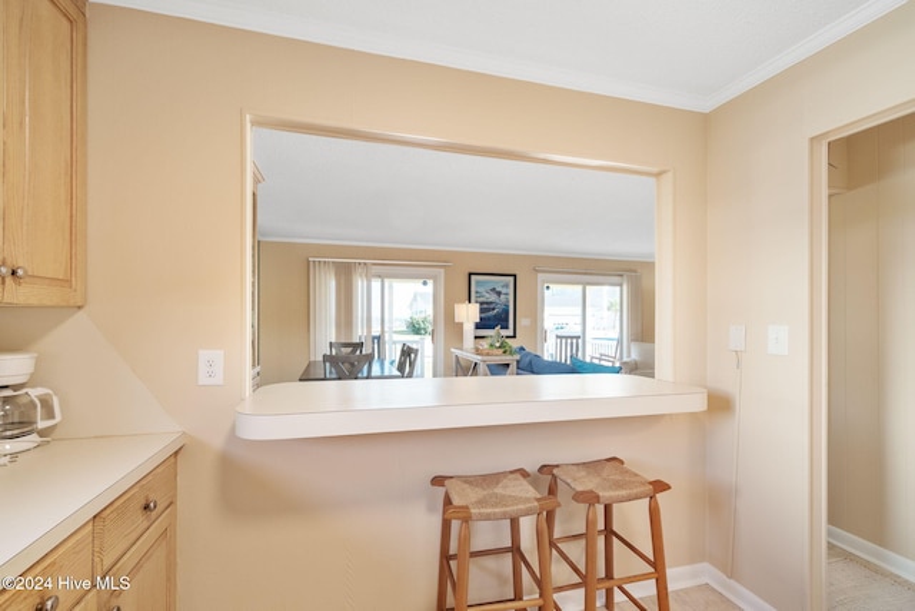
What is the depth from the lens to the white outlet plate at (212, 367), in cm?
139.1
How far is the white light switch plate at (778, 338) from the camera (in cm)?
166.7
